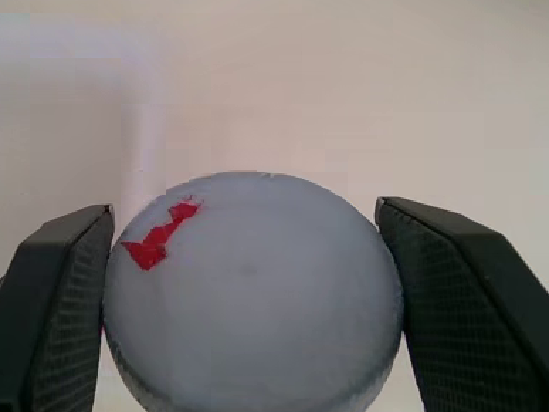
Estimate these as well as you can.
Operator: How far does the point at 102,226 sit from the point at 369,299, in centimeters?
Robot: 4.5 centimeters
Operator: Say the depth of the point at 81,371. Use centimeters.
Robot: 7.6 centimeters
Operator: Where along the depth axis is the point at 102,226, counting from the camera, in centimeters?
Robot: 9.3 centimeters
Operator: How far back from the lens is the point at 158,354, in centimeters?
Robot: 8.1 centimeters
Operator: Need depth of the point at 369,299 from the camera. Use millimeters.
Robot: 89 millimeters
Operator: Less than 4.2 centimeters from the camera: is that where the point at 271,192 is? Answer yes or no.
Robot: no
